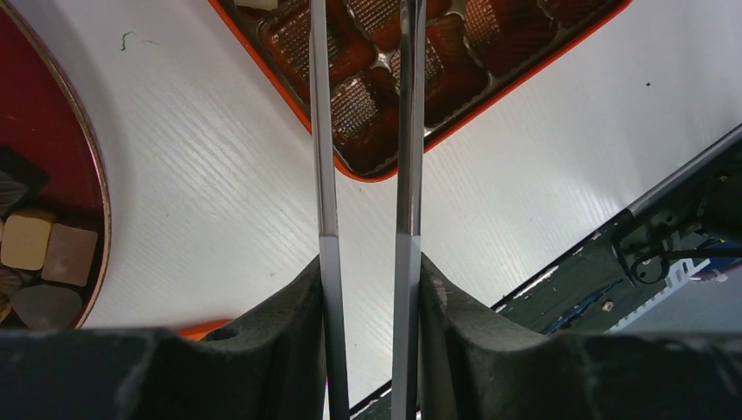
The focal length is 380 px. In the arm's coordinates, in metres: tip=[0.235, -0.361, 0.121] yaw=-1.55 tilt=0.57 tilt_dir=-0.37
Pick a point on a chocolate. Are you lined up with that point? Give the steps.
Chocolate: pixel (47, 305)
Spot straight below the gripper: (333, 182)
Error right in the picture ≈ -0.168 m
Error up in the picture ≈ -0.054 m
Picture right, in the arm's axes = (cos(yaw), sin(yaw)) = (cos(-1.55), sin(-1.55)) = (0.021, -1.000)
Picture up, in the arm's axes = (-sin(yaw), cos(yaw)) = (1.000, 0.021)
Move = error right · picture right + error up · picture up = -0.168 · (0.021, -1.000) + (-0.054) · (1.000, 0.021) = (-0.058, 0.167) m
New position = tip + move = (0.235, -0.361) + (-0.058, 0.167) = (0.177, -0.194) m
Length of the move = √((-0.058)² + 0.167²) = 0.177 m
Lined up (within 0.02 m)? 0.177 ≥ 0.02, so no
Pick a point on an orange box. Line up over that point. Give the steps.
Orange box: pixel (495, 39)
Spot straight below the gripper: (333, 182)
Error right in the picture ≈ 0.092 m
Error up in the picture ≈ 0.085 m
Picture right, in the arm's axes = (cos(yaw), sin(yaw)) = (cos(-1.55), sin(-1.55)) = (0.021, -1.000)
Picture up, in the arm's axes = (-sin(yaw), cos(yaw)) = (1.000, 0.021)
Move = error right · picture right + error up · picture up = 0.092 · (0.021, -1.000) + 0.085 · (1.000, 0.021) = (0.087, -0.090) m
New position = tip + move = (0.235, -0.361) + (0.087, -0.090) = (0.322, -0.451) m
Length of the move = √(0.087² + (-0.090)²) = 0.125 m
Lined up before the move (within 0.02 m)? 0.125 ≥ 0.02, so no
